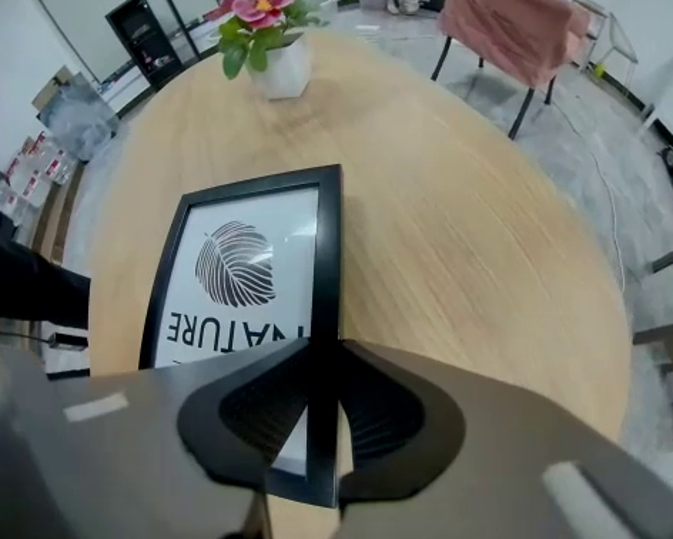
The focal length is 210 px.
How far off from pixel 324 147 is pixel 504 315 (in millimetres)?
205

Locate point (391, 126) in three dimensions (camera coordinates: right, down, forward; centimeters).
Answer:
(5.6, -14.1, 18.4)

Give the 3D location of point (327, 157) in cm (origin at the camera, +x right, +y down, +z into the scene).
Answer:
(-0.8, -10.4, 18.4)

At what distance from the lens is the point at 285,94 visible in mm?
215

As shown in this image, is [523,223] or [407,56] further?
[407,56]

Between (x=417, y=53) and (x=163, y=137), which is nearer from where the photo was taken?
(x=163, y=137)

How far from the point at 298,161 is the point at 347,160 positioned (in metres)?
0.047

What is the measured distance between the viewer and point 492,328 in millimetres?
127

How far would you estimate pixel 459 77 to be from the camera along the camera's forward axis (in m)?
0.863

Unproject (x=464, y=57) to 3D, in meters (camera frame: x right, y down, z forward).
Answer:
(0.905, -1.414, 0.940)

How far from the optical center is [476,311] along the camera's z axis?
13.2 cm

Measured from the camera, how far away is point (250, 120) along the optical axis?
219 mm

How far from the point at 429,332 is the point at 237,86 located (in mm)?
420

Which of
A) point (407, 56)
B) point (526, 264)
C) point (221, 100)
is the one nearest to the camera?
point (526, 264)

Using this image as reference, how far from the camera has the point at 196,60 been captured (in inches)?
65.37

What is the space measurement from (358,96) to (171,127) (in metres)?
0.309

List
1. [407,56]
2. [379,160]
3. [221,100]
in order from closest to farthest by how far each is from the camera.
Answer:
[379,160]
[221,100]
[407,56]

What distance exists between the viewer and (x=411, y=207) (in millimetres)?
159

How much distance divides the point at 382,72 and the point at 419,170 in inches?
7.17

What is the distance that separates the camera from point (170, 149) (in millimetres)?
235

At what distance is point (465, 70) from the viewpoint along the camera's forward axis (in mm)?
885

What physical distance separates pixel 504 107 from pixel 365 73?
44.19 inches
